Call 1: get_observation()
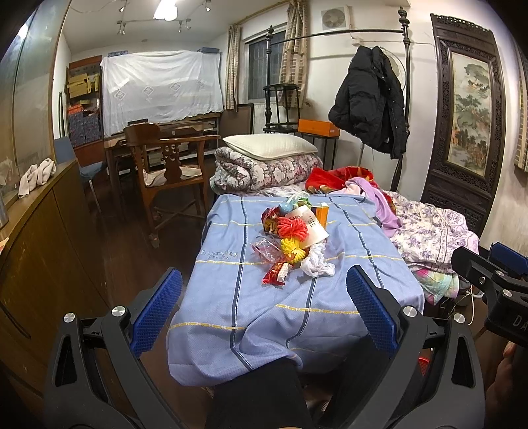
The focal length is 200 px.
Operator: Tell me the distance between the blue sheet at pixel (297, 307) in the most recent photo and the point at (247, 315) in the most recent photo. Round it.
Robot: about 3 inches
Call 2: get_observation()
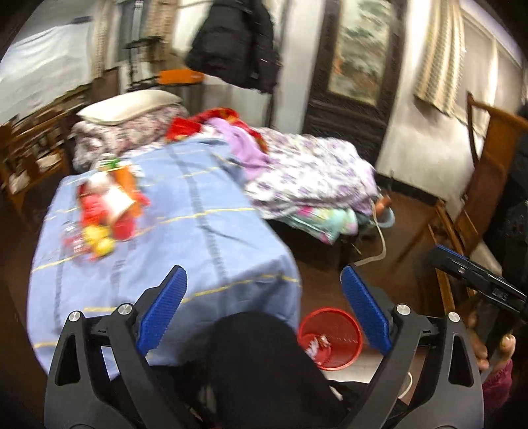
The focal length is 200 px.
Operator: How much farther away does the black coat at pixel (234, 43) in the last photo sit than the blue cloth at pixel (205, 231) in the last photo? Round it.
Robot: about 16 inches
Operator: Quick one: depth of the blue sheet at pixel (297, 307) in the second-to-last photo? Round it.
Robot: about 12 inches
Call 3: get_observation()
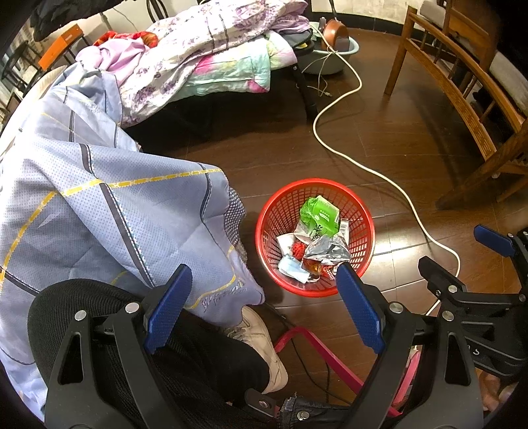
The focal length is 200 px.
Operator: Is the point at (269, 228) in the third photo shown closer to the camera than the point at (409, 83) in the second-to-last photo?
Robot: yes
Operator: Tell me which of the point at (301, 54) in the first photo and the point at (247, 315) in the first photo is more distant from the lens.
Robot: the point at (301, 54) in the first photo
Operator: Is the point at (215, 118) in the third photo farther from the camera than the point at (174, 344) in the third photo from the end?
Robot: yes
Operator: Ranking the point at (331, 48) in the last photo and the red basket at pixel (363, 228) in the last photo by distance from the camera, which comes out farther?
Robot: the point at (331, 48) in the last photo
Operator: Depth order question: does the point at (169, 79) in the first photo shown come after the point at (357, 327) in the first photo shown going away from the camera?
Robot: yes
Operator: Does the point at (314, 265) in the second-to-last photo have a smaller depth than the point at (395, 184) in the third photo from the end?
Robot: yes
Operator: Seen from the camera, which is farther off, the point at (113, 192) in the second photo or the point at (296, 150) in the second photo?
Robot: the point at (296, 150) in the second photo
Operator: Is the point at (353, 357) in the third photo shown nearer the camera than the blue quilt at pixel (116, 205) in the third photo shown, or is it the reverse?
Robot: the blue quilt at pixel (116, 205) in the third photo shown
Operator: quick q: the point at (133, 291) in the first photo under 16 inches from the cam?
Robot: no
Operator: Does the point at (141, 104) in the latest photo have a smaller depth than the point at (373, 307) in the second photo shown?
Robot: no
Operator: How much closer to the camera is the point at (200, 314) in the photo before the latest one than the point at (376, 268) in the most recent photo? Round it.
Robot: 8 inches
